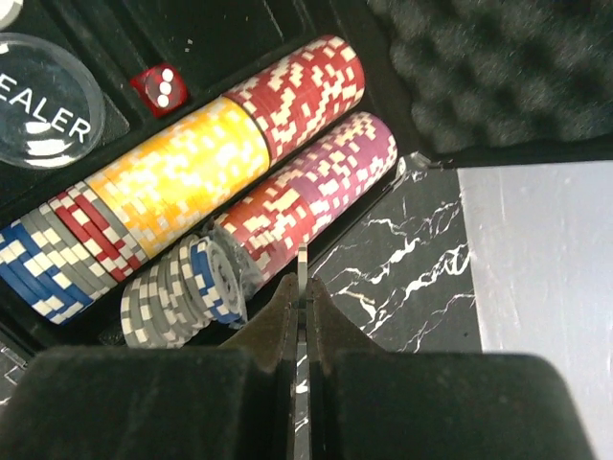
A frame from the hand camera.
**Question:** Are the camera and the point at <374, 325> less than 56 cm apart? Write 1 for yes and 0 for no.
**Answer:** 1

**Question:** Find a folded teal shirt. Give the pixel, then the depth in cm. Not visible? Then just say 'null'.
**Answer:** null

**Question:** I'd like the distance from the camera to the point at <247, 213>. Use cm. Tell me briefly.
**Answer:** Estimated at 17.1 cm.

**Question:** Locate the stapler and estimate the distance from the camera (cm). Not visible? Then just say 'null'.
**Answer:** null

